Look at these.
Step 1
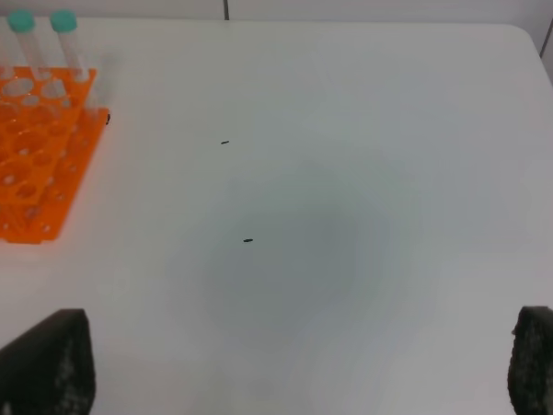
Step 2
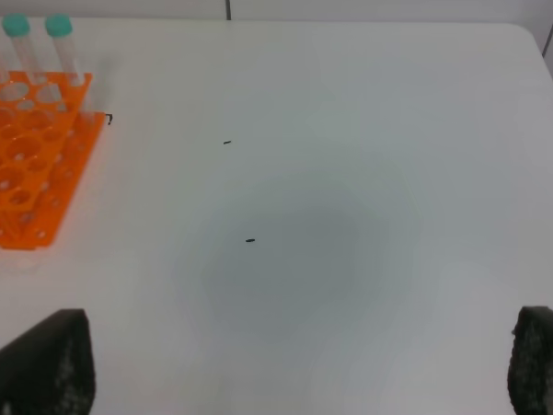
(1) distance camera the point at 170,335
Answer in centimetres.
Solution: ~41.2 cm
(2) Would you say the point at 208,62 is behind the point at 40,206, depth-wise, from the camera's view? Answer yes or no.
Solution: yes
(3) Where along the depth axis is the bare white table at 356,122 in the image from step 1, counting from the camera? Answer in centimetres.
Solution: ~56.5 cm
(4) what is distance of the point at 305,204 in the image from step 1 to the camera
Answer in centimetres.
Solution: ~49.4 cm
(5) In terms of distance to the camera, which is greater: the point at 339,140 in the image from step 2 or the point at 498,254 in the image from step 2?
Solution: the point at 339,140 in the image from step 2
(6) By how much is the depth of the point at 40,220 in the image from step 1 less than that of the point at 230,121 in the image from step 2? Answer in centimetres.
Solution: 9.3 cm
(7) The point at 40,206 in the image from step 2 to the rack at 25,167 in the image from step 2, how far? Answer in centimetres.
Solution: ~3.4 cm
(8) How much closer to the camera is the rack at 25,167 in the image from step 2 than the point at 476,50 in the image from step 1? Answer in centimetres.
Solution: 18.3 cm
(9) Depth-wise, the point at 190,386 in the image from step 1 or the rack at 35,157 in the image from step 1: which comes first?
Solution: the point at 190,386 in the image from step 1
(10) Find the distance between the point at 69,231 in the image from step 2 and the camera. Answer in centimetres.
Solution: ~47.3 cm
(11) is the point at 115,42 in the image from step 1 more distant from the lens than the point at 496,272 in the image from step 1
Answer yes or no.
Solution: yes
